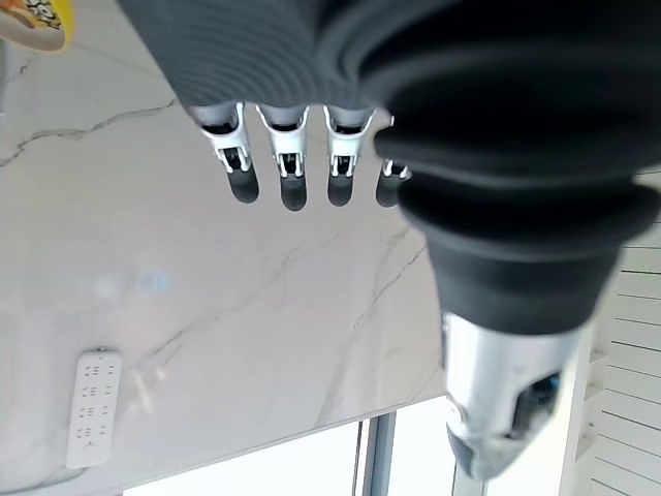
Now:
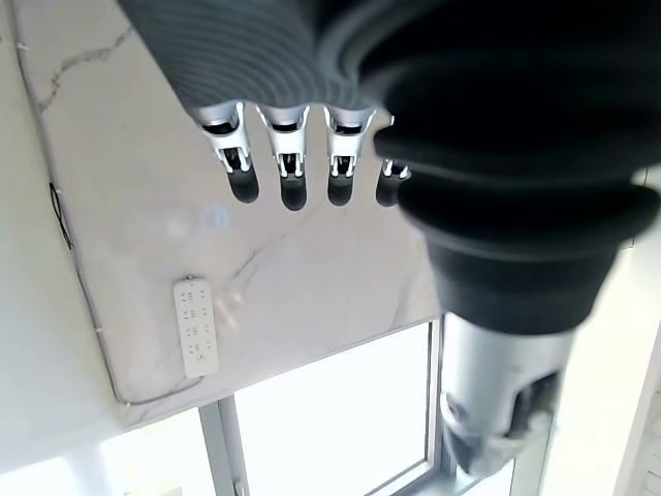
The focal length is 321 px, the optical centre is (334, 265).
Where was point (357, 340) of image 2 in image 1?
[277, 438]
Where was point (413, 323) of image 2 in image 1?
[341, 422]
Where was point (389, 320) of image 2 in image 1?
[315, 417]
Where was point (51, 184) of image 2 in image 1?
out of view
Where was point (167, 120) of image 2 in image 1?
[124, 196]
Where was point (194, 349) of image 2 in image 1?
[84, 434]
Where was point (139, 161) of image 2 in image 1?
[83, 228]
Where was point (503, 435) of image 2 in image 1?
on the gripper
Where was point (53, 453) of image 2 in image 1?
out of view
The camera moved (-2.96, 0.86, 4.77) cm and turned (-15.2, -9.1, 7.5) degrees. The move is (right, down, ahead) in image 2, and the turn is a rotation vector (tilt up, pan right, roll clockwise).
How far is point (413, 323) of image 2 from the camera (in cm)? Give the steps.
In image 1: (341, 422)
Lens distortion: small
Corrected for the turn = (341, 422) rotated by (15.2, 9.1, -7.5) degrees = (404, 323)
Parallax in x = 404 - 413 = -9 px, too small to triangulate
Estimated depth ≈ 108.3 cm
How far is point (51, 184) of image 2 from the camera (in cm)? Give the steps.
In image 1: out of view, so can't triangulate
Estimated depth ≈ 53.6 cm
